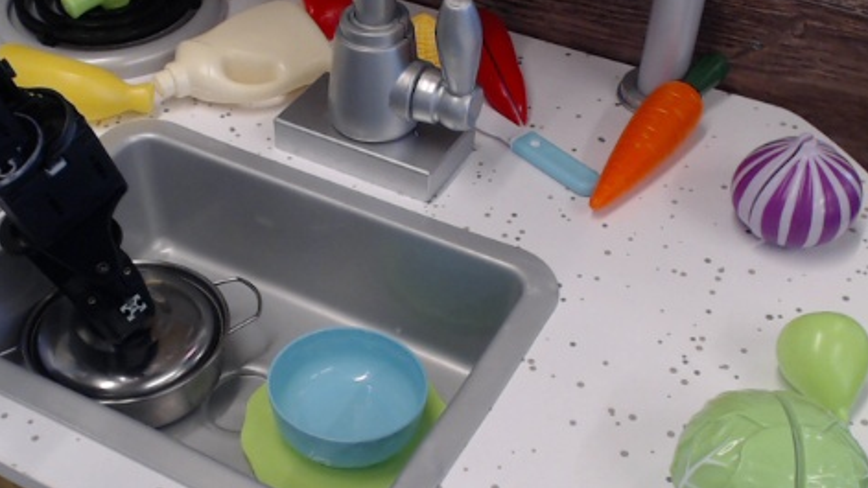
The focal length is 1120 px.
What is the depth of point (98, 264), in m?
0.458
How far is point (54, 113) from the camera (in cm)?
45.1
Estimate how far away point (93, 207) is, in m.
0.475
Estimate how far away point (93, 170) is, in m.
0.465
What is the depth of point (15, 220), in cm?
46.1
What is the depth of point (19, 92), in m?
0.432
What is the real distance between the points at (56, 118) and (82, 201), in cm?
3.7
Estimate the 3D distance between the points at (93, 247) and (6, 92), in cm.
7.1
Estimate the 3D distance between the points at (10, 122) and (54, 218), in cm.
5.0
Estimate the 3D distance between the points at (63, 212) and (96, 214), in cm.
1.5
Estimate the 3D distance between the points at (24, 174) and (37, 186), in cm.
1.5
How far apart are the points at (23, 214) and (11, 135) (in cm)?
3.5
